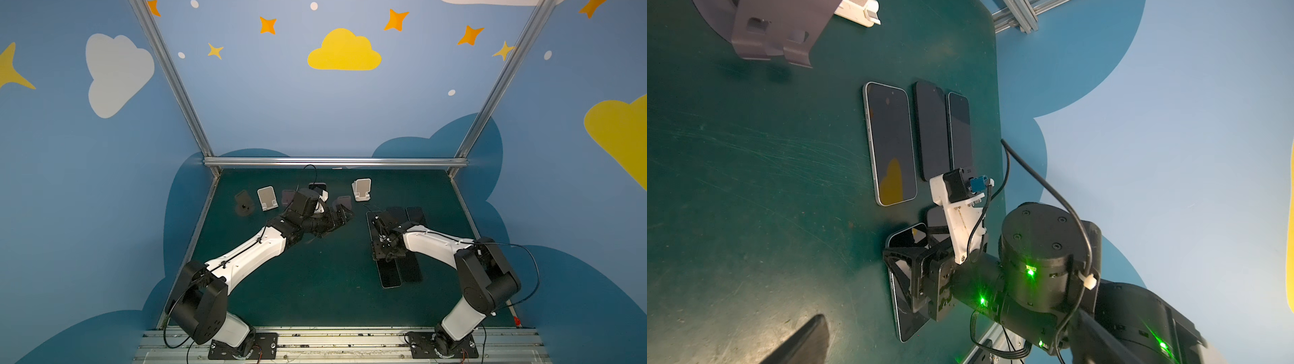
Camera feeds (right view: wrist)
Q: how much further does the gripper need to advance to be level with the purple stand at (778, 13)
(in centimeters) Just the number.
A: 14.3
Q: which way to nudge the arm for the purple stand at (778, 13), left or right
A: left
